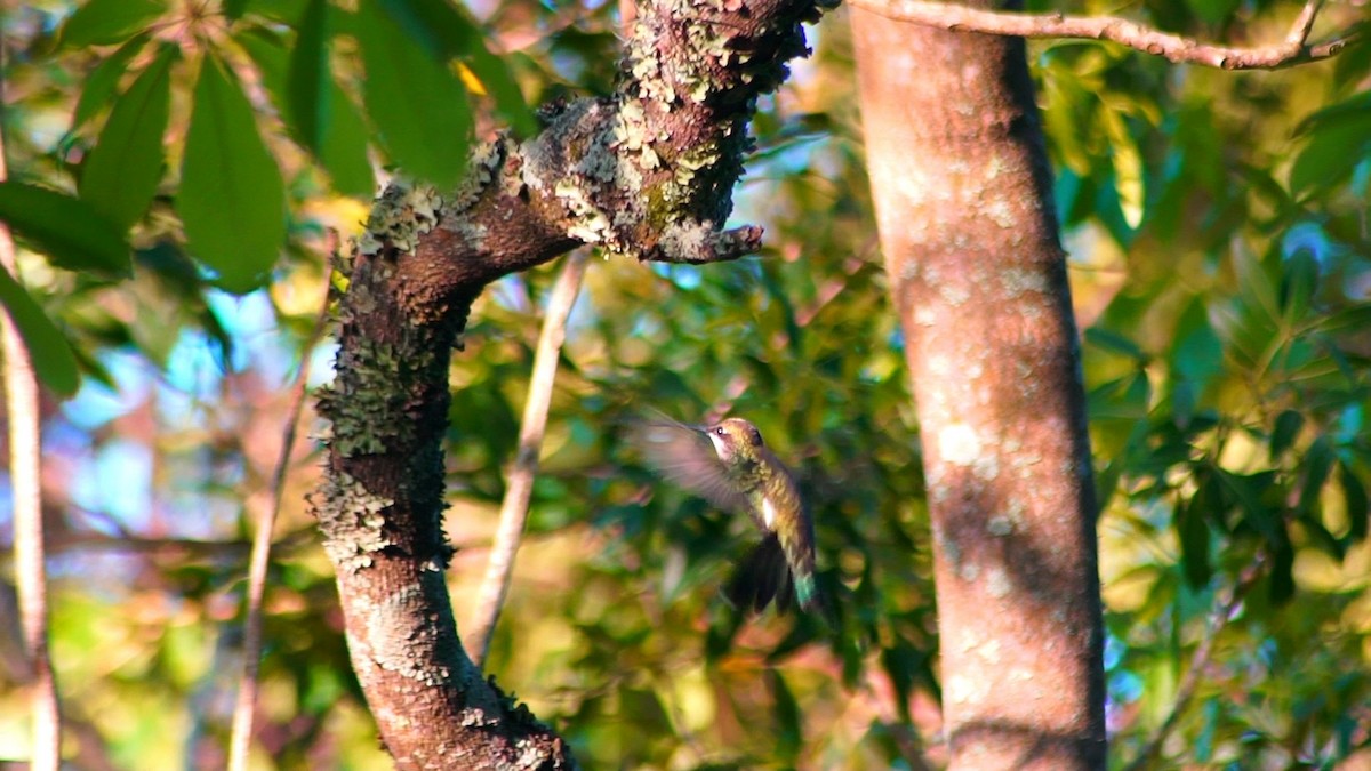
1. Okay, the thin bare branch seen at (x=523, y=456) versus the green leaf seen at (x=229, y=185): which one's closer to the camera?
green leaf
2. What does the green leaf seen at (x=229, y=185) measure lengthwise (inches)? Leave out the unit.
3.2
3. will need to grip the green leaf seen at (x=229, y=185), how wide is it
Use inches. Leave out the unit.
1.4
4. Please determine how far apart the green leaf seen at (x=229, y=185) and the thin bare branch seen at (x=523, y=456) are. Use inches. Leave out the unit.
9.1
